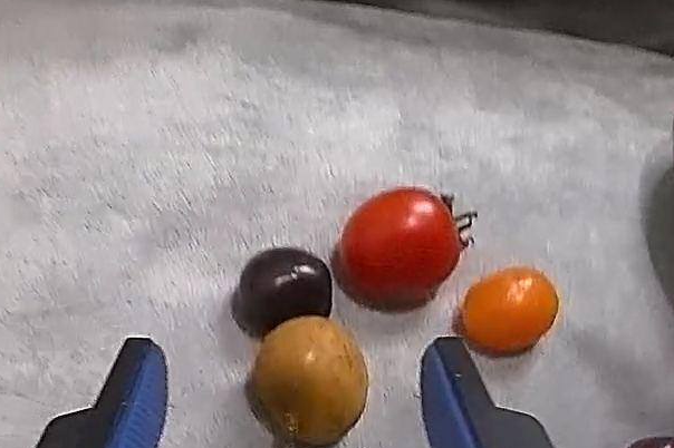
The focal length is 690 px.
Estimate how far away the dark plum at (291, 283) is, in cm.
17.7
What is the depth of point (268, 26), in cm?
26.4
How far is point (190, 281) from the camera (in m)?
0.18
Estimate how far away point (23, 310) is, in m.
0.16
